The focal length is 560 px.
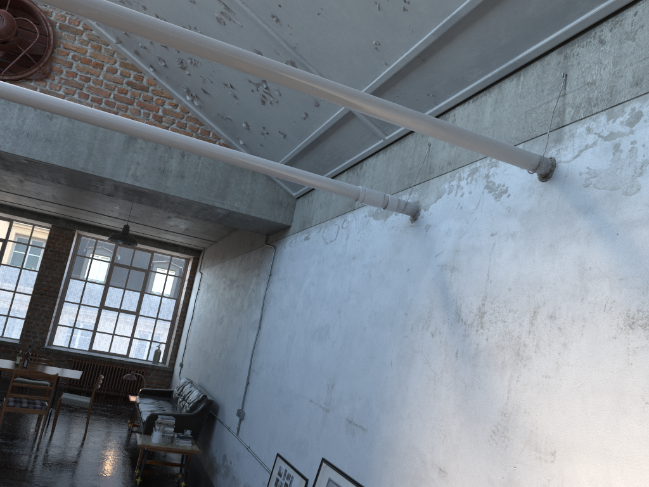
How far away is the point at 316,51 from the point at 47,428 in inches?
304

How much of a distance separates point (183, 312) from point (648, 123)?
13373mm

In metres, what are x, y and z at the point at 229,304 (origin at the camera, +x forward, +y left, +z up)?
(9.42, 1.59, -1.03)

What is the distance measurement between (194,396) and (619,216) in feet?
23.9

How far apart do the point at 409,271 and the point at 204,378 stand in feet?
23.3

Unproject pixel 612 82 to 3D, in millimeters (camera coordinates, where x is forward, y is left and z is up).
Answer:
(2490, -1276, 712)

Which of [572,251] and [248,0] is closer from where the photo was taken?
[572,251]

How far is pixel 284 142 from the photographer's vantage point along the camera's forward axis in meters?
5.91

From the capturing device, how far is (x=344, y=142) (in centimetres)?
512

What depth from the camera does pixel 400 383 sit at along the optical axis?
3583 mm

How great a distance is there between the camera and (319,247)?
5.75 m

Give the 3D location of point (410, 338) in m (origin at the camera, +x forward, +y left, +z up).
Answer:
(3.61, -0.55, -0.61)

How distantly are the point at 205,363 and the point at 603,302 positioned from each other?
8847mm

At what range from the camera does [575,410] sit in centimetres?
226

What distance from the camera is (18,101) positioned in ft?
10.2

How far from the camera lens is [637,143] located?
228cm

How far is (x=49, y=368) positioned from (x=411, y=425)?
773cm

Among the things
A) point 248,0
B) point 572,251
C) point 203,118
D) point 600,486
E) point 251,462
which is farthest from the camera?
point 203,118

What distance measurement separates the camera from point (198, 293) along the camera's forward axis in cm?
1334

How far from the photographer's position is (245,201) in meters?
6.77

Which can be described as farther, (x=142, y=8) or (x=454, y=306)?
(x=142, y=8)

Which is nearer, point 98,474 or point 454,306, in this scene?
point 454,306

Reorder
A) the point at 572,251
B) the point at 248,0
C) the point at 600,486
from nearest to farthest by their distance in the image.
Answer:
the point at 600,486 → the point at 572,251 → the point at 248,0
